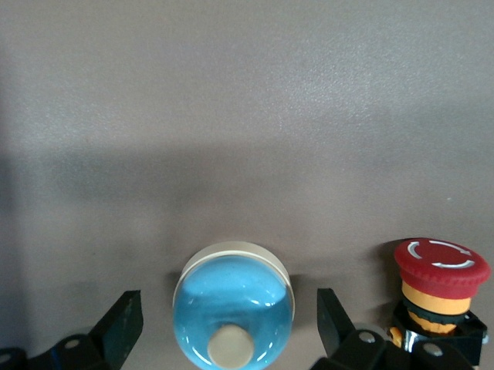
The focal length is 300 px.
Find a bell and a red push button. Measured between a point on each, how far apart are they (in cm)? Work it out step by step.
Bell: at (233, 312), depth ≈ 13.1 cm
Red push button: at (440, 281), depth ≈ 12.8 cm
Gap across the image ≈ 9.1 cm
Depth gap = 13.1 - 12.8 = 0.3 cm
Distance = sqrt(gap across the image^2 + depth gap^2) = sqrt(9.1^2 + 0.3^2) = 9.1 cm
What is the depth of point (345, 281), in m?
0.165
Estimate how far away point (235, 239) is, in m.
0.160
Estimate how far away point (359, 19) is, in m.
0.141
